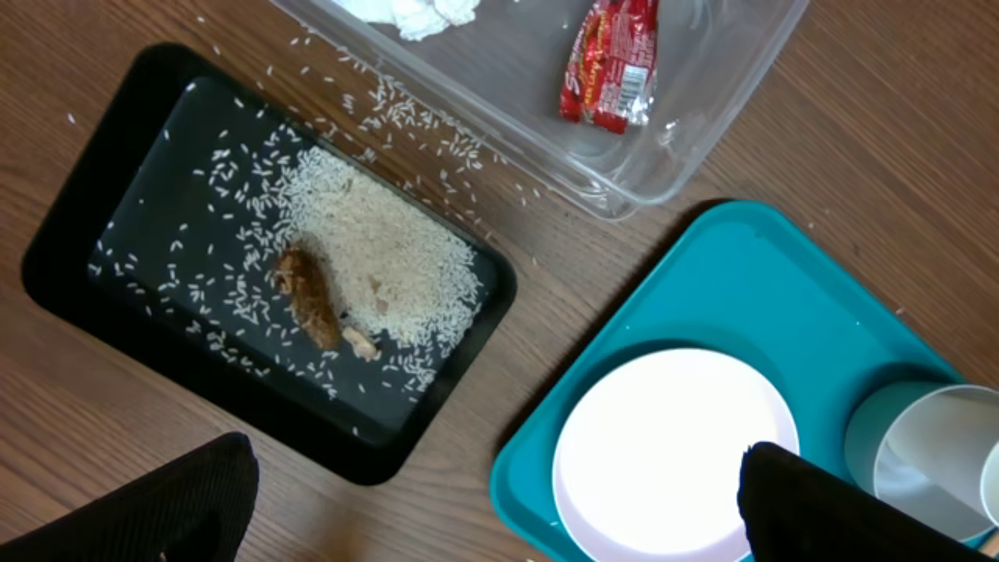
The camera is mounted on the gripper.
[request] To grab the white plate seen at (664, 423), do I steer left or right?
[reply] For the white plate seen at (664, 423), it's right.
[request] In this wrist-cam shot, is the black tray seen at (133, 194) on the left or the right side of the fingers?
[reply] That's left.
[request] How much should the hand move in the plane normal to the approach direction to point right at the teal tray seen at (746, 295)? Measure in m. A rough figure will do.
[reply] In the gripper's frame, pointing the fingers straight at the teal tray seen at (746, 295) calls for a shift of 0.19 meters to the right and 0.10 meters down.
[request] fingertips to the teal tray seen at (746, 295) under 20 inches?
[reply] Yes.
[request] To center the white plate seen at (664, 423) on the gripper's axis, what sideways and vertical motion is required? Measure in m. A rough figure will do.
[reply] Go 0.13 meters to the right and 0.20 meters down.
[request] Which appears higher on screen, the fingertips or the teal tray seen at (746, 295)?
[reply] In the image, the teal tray seen at (746, 295) appears higher than the fingertips.
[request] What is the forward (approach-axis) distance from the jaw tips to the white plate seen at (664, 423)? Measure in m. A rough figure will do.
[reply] 0.23 meters ahead.
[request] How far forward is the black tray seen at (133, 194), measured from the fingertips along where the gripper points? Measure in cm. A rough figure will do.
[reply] I'd say 26 centimeters.
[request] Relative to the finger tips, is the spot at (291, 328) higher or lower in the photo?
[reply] The spot at (291, 328) is higher in the photo.
